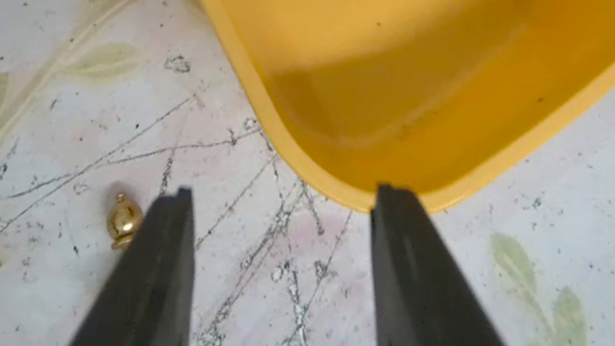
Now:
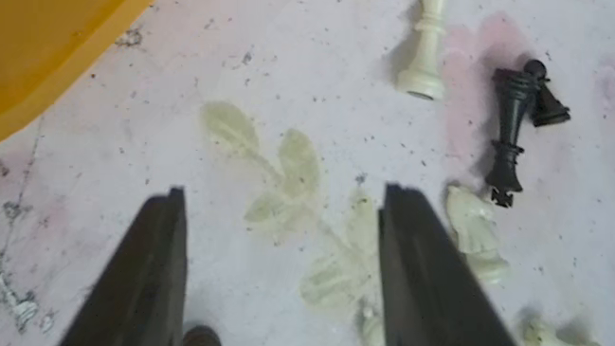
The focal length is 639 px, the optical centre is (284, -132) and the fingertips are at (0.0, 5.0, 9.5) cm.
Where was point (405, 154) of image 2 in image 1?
out of view
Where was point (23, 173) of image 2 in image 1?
[335, 238]
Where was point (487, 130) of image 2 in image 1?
out of view
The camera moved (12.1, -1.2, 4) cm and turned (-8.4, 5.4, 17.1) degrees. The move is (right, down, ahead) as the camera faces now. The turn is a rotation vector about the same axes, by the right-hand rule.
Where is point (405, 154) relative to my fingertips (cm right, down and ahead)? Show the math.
In image 1: out of view, so can't triangulate
Estimated depth ≈ 25.2 cm
Right of the camera ≈ 4.8 cm
Down from the camera ≈ 10.6 cm
Offset = (right, down, depth) - fingertips = (4.8, 10.6, 25.2) - (0.0, 5.0, 9.5) = (4.8, 5.6, 15.7) cm
Would closing now pinch that exact spot? no
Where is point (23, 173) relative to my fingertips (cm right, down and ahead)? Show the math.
In image 1: (335, 238)
Lens distortion: small
With the camera's turn undone = (335, 238) rotated by (8.4, -5.4, -17.1) degrees = (359, 101)
Shift in x = 359 - 23 = 336 px
Pixels from centre = 359 - 284 = 75 px
Depth = (focal length * move right - pixels from centre * move ahead) / shift = (639 * 12.1 - 75 * 4) / 336 = (7731.9 - 300) / 336 = 7431.9 / 336 = 22.1 cm
Right of the camera ≈ -9.0 cm
Down from the camera ≈ 9.9 cm
Offset = (right, down, depth) - fingertips = (-9.0, 9.9, 22.1) - (0.0, 5.0, 9.5) = (-9.0, 4.9, 12.6) cm
Would closing now pinch that exact spot? no
